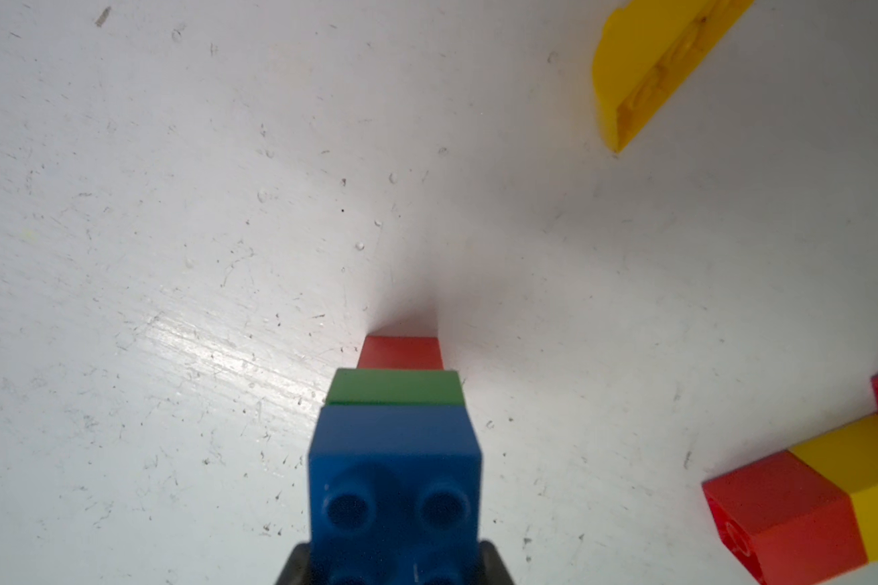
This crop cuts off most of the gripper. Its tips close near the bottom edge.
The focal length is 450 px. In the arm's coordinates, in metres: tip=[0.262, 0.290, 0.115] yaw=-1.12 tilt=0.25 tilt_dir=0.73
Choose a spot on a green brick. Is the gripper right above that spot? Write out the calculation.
Green brick: at (395, 387)
Spot straight below the gripper: (397, 566)
Offset right in the image ≈ -0.001 m
Offset up in the image ≈ 0.030 m
Image right, in the arm's axes = (cos(yaw), sin(yaw)) = (cos(-1.12), sin(-1.12)) = (0.436, -0.900)
Image up, in the arm's axes = (-sin(yaw), cos(yaw)) = (0.900, 0.436)
Move = offset right * image right + offset up * image up = -0.001 * (0.436, -0.900) + 0.030 * (0.900, 0.436) = (0.027, 0.014) m
New position = tip + move = (0.262, 0.290) + (0.027, 0.014) = (0.289, 0.304) m
Distance to move = sqrt(0.027^2 + 0.014^2) = 0.030 m
Lined up (within 0.02 m)? 0.030 >= 0.02, so no
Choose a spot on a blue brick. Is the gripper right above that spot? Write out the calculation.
Blue brick: at (395, 468)
Spot straight below the gripper: (397, 566)
Offset right in the image ≈ 0.001 m
Offset up in the image ≈ 0.027 m
Image right, in the arm's axes = (cos(yaw), sin(yaw)) = (cos(-1.12), sin(-1.12)) = (0.436, -0.900)
Image up, in the arm's axes = (-sin(yaw), cos(yaw)) = (0.900, 0.436)
Move = offset right * image right + offset up * image up = 0.001 * (0.436, -0.900) + 0.027 * (0.900, 0.436) = (0.025, 0.011) m
New position = tip + move = (0.262, 0.290) + (0.025, 0.011) = (0.287, 0.301) m
Distance to move = sqrt(0.025^2 + 0.011^2) = 0.027 m
Lined up (within 0.02 m)? 0.027 >= 0.02, so no
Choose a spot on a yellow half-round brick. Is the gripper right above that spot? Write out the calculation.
Yellow half-round brick: at (680, 37)
Spot straight below the gripper: (397, 566)
Offset right in the image ≈ 0.081 m
Offset up in the image ≈ 0.114 m
Image right, in the arm's axes = (cos(yaw), sin(yaw)) = (cos(-1.12), sin(-1.12)) = (0.436, -0.900)
Image up, in the arm's axes = (-sin(yaw), cos(yaw)) = (0.900, 0.436)
Move = offset right * image right + offset up * image up = 0.081 * (0.436, -0.900) + 0.114 * (0.900, 0.436) = (0.138, -0.023) m
New position = tip + move = (0.262, 0.290) + (0.138, -0.023) = (0.400, 0.267) m
Distance to move = sqrt(0.138^2 + (-0.023)^2) = 0.140 m
Lined up (within 0.02 m)? 0.140 >= 0.02, so no
